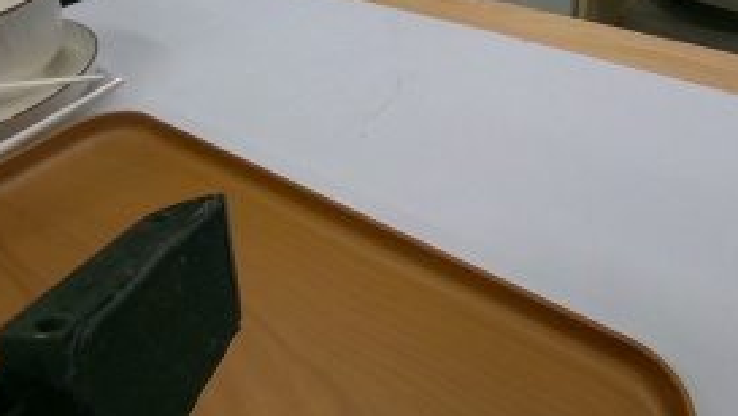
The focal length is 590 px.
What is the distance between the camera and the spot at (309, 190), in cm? 31.0
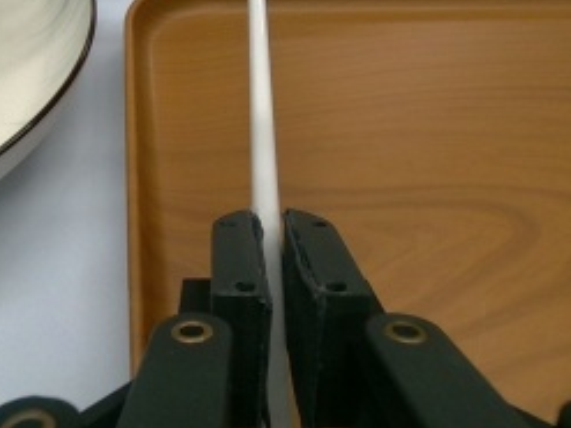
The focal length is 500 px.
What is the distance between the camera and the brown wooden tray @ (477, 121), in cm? 19.2
